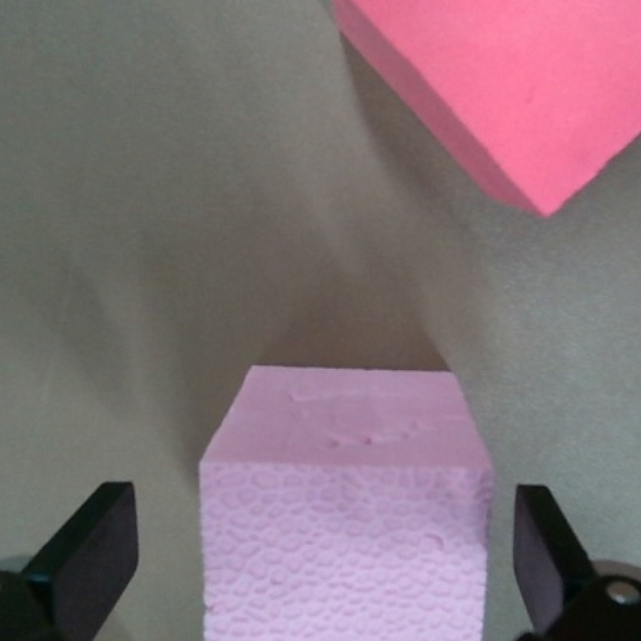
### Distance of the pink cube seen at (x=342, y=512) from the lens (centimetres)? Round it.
That's 13 centimetres.

